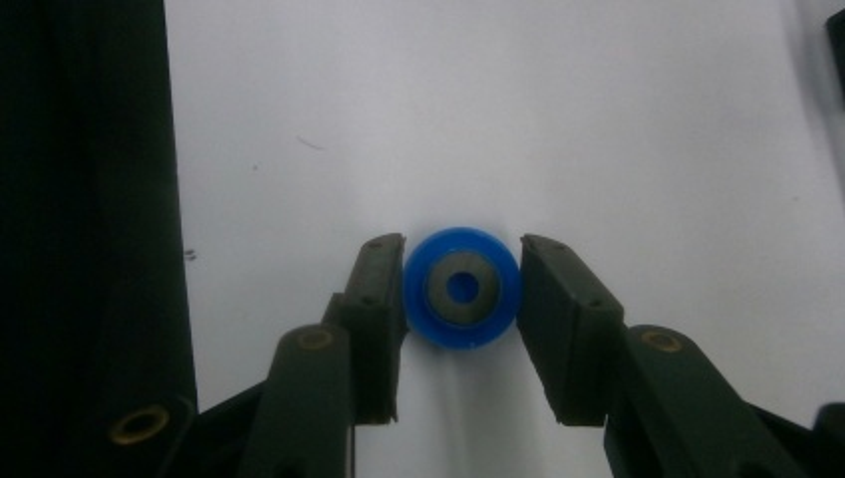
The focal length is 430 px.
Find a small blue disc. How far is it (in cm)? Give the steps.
Pixel: (461, 293)
Endpoints: (462, 228), (462, 347)
Span in the image = 347 − 228 = 119 px
Real span ≈ 2.5 cm
Distance = focal length × real span ÷ span in the image = 430 × 2.5 ÷ 119 = 9.0 cm
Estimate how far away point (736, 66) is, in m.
0.125
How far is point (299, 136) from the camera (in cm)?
12.2
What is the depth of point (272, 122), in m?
0.122
